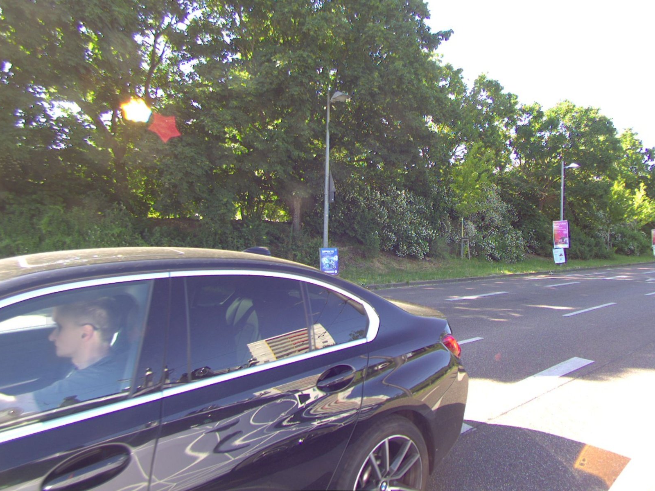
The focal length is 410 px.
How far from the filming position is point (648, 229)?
44960 mm

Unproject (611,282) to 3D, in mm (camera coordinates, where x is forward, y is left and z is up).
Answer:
(15647, -11044, -1372)

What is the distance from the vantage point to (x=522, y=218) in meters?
30.2

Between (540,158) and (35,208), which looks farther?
(540,158)

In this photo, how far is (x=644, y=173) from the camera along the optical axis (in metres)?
48.5

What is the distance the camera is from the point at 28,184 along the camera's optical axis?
1458 cm

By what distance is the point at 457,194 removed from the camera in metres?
26.0

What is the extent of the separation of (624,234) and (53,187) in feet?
155

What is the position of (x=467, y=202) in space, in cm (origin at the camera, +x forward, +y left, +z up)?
(2104, -732, 215)

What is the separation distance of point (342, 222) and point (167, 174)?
969cm

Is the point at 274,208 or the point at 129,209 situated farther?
the point at 274,208

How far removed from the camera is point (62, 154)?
15.2 meters

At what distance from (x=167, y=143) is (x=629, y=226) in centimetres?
4556

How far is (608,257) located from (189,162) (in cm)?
3325

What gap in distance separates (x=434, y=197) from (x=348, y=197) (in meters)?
8.29

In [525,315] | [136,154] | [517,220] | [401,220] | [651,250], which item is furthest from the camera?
[651,250]

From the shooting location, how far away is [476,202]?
2619 centimetres

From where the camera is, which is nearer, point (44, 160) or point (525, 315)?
point (525, 315)

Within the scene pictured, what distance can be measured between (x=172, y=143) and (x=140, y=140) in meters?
0.94

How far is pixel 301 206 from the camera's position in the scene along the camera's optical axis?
16.8 metres

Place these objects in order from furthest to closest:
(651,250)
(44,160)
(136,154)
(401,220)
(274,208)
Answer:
(651,250) → (274,208) → (401,220) → (44,160) → (136,154)

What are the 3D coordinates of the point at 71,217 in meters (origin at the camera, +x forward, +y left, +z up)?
(12.89, 8.05, 0.86)

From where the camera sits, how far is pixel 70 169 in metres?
15.3
